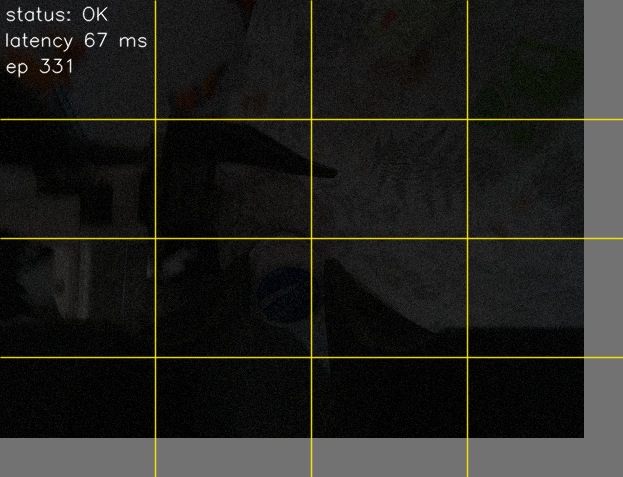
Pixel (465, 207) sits 14 inches from the camera.
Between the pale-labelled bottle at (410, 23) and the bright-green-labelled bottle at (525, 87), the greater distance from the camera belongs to the pale-labelled bottle.
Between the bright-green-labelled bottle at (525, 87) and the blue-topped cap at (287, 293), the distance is 10 inches.
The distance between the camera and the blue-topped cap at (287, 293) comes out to 5 inches.
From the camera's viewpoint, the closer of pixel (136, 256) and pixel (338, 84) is pixel (136, 256).
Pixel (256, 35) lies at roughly 25 inches from the camera.
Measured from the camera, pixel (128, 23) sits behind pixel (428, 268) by 8 inches.
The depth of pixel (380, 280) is 17 inches.
